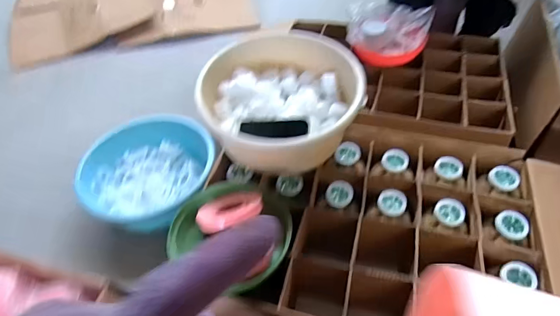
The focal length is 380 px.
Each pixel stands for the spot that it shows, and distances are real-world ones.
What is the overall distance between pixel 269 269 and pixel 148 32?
4.438 ft

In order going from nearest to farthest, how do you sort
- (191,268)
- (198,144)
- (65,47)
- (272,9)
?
(191,268) → (198,144) → (65,47) → (272,9)

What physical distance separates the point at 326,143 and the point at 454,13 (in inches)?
34.42

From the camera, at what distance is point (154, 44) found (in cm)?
164.4

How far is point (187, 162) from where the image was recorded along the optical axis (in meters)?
1.090

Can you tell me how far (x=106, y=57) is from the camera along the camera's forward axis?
5.290 feet

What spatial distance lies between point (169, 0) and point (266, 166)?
125.3 centimetres

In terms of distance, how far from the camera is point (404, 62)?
1115 mm

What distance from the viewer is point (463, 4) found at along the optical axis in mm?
1280

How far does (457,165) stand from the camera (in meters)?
0.818

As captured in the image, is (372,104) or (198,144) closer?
(372,104)

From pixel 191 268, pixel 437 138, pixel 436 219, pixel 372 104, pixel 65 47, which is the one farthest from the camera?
pixel 65 47

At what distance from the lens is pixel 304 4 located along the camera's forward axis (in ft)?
7.449

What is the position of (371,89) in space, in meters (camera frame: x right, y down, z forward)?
(0.248, -0.187, 1.031)

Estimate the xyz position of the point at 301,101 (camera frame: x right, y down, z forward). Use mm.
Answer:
(48, -128, 864)

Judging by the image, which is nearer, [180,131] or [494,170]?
[494,170]

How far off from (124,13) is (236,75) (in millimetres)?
1175

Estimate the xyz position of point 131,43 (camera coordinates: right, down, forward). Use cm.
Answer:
(-64.8, -49.8, 164.4)

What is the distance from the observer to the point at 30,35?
1.684 metres

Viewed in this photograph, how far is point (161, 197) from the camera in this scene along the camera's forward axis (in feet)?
3.317

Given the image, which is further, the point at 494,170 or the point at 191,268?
the point at 494,170

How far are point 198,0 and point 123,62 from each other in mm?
441

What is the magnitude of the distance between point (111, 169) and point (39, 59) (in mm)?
878
